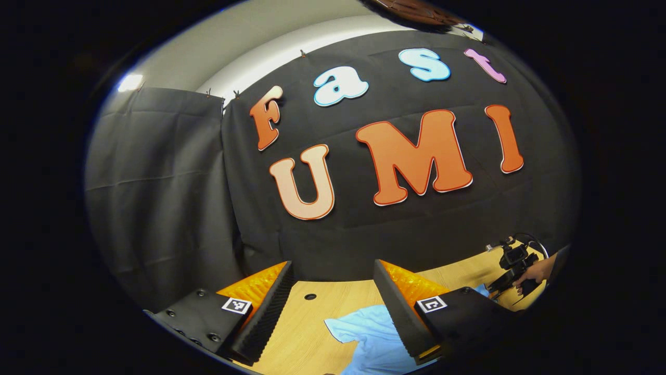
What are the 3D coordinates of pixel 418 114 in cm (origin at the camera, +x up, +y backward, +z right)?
(28.3, -43.7, 28.1)

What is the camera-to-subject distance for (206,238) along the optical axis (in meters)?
0.62

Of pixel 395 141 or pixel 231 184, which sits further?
pixel 231 184

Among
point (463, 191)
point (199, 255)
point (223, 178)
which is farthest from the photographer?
point (223, 178)

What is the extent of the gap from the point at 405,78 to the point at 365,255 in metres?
0.79

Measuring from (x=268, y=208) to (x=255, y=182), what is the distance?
0.533 feet

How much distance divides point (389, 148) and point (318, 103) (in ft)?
1.12

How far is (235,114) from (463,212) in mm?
1312

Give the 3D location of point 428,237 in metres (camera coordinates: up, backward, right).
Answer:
(-0.192, -0.512, 0.352)

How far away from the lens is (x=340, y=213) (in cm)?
58.7

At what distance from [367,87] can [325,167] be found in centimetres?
37.5

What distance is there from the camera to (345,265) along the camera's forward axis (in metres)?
0.64

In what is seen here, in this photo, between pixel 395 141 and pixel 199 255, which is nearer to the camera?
pixel 395 141

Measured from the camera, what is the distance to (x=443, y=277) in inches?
17.63

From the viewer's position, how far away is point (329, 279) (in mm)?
684

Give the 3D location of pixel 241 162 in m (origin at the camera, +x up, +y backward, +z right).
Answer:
(0.167, -0.773, -0.475)

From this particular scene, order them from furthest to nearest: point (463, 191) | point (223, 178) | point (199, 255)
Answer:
1. point (223, 178)
2. point (199, 255)
3. point (463, 191)

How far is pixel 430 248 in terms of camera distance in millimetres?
518

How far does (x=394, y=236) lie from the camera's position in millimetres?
547

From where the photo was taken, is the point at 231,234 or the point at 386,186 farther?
the point at 231,234

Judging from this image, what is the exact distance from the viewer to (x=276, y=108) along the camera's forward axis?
64.8 centimetres

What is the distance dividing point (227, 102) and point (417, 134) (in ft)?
4.10

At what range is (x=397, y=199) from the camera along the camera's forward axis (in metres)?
0.51
